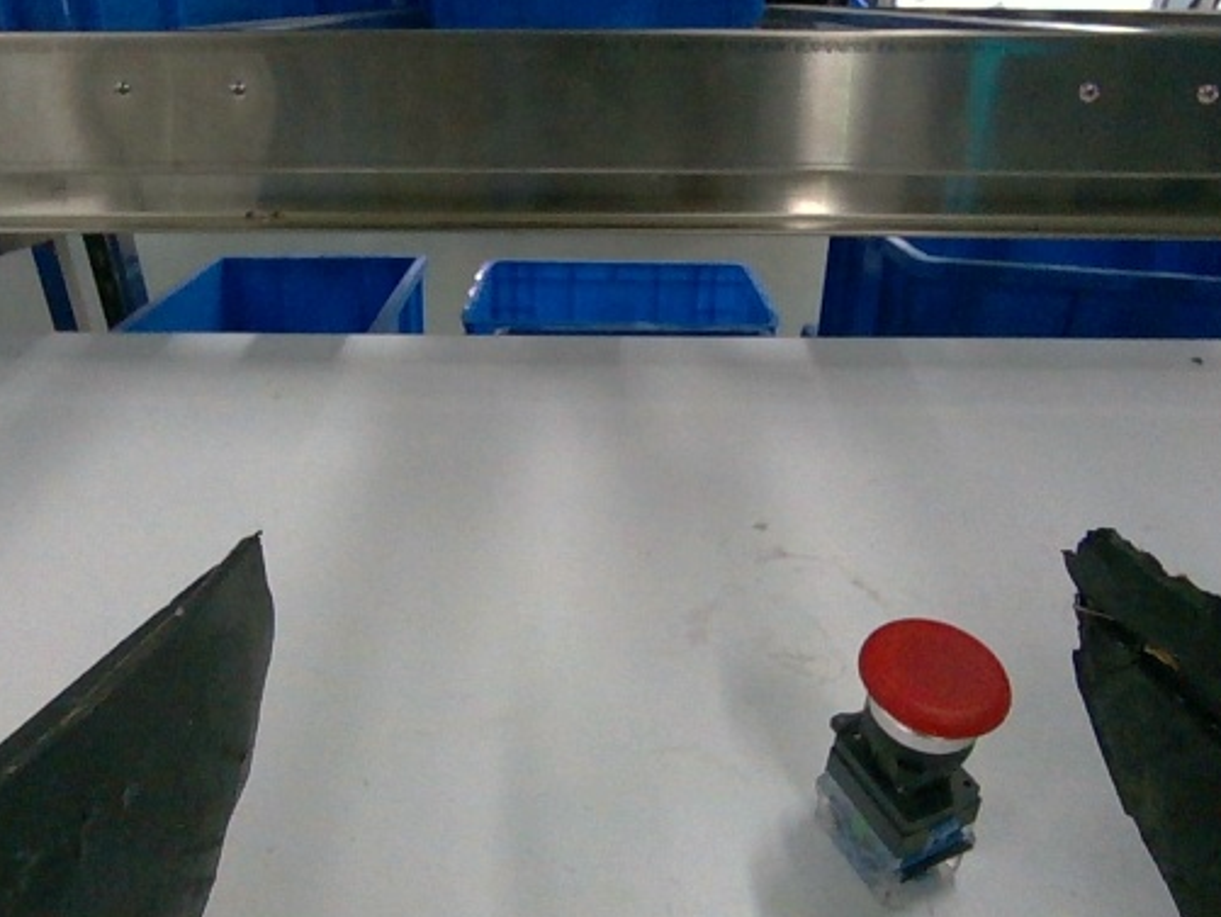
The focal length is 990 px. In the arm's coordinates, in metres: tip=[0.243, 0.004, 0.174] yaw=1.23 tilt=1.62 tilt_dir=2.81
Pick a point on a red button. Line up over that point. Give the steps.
Red button: pixel (915, 745)
Spot straight below the gripper: below the picture
Offset right in the picture ≈ 0.076 m
Offset up in the picture ≈ 0.100 m
Picture right, in the arm's axes = (cos(yaw), sin(yaw)) = (cos(1.23), sin(1.23)) = (0.334, 0.942)
Picture up, in the arm's axes = (-sin(yaw), cos(yaw)) = (-0.942, 0.334)
Move = offset right * picture right + offset up * picture up = 0.076 * (0.334, 0.942) + 0.100 * (-0.942, 0.334) = (-0.069, 0.105) m
New position = tip + move = (0.243, 0.004) + (-0.069, 0.105) = (0.174, 0.109) m
Distance to move = sqrt((-0.069)^2 + 0.105^2) = 0.126 m
Lined up already (within 0.02 m)? 0.126 >= 0.02, so no
